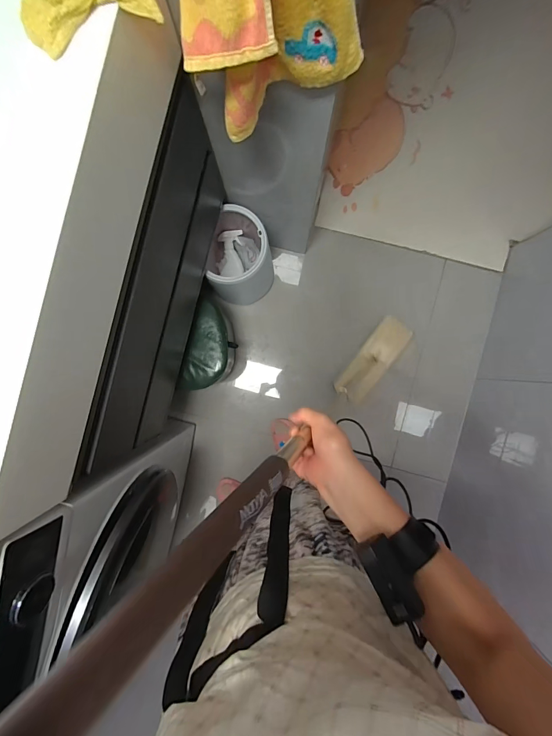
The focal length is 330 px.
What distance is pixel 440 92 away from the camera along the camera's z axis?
1204 millimetres

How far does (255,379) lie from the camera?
7.769 feet

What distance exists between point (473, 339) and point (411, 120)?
83.2 cm

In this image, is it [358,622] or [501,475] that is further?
[501,475]

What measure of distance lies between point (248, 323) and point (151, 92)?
82.4 cm

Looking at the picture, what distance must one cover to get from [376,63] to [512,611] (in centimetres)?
169.9

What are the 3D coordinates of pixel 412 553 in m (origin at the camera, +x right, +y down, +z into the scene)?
(0.133, 0.180, 0.319)

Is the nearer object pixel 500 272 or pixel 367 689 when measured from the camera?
pixel 367 689

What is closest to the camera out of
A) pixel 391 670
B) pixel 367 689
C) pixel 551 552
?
pixel 367 689

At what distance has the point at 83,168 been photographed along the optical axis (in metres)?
0.363

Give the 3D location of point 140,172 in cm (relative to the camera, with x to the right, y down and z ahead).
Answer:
(-19.5, -28.0, 47.1)

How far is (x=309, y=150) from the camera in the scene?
1.002 metres

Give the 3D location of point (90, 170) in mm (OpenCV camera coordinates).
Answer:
(-209, -223, 371)

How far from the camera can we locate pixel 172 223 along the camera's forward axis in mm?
621

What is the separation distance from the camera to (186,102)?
53.9 cm

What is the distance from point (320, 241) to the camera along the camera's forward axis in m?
1.207

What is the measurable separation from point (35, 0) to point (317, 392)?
3.614 feet

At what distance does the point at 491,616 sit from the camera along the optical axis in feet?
0.923

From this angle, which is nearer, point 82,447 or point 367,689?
point 367,689

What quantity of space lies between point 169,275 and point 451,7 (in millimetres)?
1567

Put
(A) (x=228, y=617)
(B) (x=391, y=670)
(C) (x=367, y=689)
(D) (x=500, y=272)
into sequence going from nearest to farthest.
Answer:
(C) (x=367, y=689)
(B) (x=391, y=670)
(A) (x=228, y=617)
(D) (x=500, y=272)

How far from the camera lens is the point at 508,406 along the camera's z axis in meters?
0.988

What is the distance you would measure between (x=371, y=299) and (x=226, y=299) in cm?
54.2
